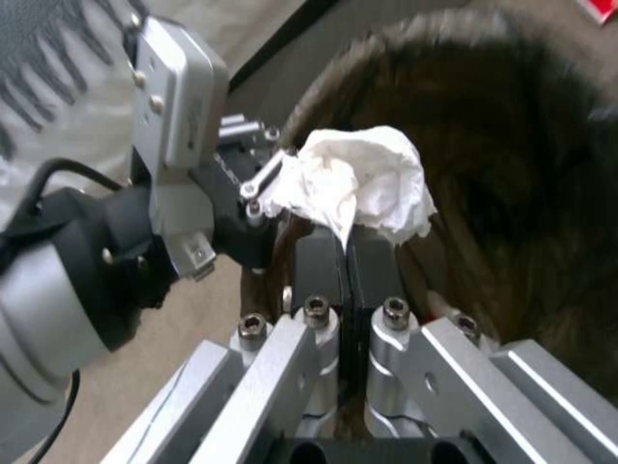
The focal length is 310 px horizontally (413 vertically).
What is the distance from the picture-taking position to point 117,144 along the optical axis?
0.69 metres

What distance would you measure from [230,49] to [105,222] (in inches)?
24.75

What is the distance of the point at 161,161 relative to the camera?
0.619ft

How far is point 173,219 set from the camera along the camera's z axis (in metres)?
0.20

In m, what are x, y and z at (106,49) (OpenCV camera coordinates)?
(-0.398, -0.267, 0.605)

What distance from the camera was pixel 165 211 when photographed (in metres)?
0.20

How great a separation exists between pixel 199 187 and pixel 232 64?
62.7cm

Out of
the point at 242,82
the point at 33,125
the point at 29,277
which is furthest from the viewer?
the point at 242,82

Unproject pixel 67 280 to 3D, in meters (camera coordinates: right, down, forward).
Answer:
(-0.145, 0.021, 0.185)

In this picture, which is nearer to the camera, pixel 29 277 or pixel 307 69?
pixel 29 277

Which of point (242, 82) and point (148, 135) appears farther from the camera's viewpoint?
point (242, 82)

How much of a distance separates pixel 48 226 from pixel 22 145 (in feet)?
2.02

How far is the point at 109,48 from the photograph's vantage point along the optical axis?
0.61m

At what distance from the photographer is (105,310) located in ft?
0.65

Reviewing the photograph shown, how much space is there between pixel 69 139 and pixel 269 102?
490 millimetres

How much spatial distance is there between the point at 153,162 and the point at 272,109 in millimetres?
786

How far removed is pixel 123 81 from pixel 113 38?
0.06m

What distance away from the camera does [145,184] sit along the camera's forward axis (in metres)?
0.21

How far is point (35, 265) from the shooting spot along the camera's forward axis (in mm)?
183

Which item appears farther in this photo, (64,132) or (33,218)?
(64,132)

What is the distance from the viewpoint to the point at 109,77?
62.8cm

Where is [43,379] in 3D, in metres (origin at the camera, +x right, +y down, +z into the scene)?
(-0.166, 0.069, 0.193)

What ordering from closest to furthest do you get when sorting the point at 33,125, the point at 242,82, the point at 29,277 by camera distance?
the point at 29,277 → the point at 33,125 → the point at 242,82
